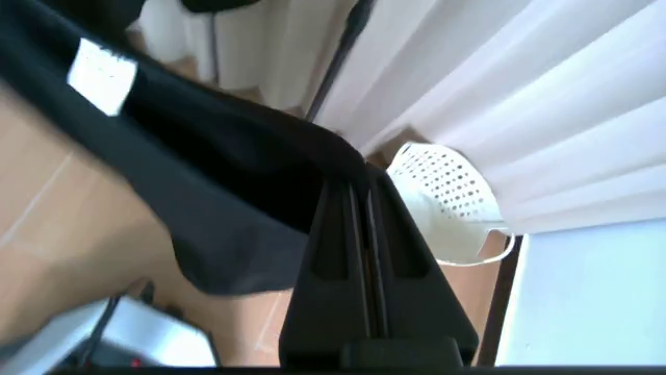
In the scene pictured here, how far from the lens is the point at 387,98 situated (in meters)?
1.05

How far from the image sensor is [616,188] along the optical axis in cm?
94.8

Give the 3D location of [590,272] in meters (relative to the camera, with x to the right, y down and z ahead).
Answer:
(0.858, 0.280, 1.116)

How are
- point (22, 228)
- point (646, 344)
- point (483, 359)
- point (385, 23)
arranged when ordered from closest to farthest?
point (385, 23) → point (646, 344) → point (22, 228) → point (483, 359)

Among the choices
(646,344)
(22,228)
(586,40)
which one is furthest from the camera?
(22,228)

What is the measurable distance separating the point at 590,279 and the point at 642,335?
0.734ft

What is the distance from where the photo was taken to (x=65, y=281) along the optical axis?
1035mm

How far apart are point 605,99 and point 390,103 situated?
20.60 inches

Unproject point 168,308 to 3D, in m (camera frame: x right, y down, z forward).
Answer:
(-0.529, 0.392, 1.094)

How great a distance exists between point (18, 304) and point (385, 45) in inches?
50.42

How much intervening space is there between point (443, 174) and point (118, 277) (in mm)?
1178

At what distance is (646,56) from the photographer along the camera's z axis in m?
0.62

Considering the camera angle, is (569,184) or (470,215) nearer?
(569,184)

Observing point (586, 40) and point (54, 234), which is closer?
point (586, 40)

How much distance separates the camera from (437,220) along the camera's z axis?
138.9 centimetres

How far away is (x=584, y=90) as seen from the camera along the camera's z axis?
2.426 ft

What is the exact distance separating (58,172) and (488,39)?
130.7 centimetres

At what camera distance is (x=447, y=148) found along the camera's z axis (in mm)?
1161

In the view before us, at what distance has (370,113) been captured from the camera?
1.16m

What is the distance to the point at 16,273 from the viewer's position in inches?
39.56

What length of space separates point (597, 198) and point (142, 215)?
4.784ft

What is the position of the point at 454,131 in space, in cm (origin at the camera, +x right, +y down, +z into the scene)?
(37.6, -17.2, 104.2)
